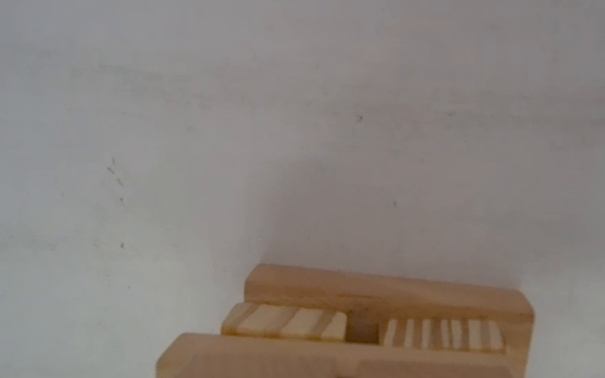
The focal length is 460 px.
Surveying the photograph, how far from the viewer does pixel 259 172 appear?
0.430ft

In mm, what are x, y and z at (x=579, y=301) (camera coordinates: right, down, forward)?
(78, 30, 121)

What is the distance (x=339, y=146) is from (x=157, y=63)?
2.06 inches

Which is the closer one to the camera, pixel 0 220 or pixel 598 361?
pixel 598 361

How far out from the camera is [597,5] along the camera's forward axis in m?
0.111

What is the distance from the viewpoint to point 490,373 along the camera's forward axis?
8.0cm

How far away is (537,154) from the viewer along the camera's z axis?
0.118 metres

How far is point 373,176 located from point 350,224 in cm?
1.4

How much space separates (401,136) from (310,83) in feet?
0.090

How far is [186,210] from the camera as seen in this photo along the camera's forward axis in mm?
136

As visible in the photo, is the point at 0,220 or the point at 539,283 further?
the point at 0,220

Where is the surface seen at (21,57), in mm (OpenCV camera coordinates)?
(-75, -32, 138)

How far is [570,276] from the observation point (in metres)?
0.120

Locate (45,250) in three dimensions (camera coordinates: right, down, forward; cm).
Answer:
(-7.5, 1.8, 14.5)

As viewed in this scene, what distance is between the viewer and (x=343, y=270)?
0.131m

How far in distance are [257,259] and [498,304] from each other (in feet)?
0.220

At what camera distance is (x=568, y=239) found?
0.391ft

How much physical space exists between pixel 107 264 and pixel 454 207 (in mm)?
102

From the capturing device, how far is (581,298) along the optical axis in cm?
12.0

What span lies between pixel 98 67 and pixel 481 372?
11.9cm
